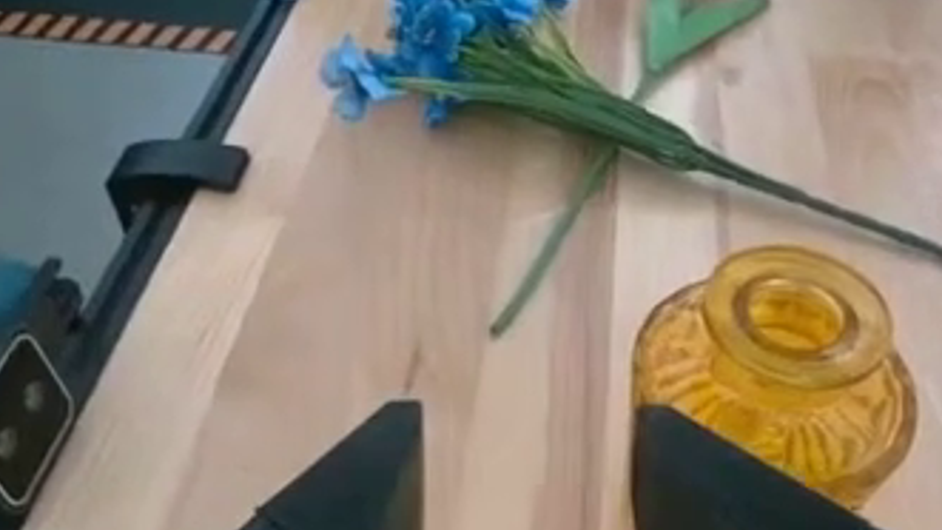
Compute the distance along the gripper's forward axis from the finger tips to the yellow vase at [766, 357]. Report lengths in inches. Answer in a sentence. Only counting the approach direction, the yellow vase at [766, 357] is forward of the fingertip plane by 4.0 inches.
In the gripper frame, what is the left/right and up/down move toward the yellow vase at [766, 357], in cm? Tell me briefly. It's 6.5 centimeters to the right and 3.9 centimeters down.
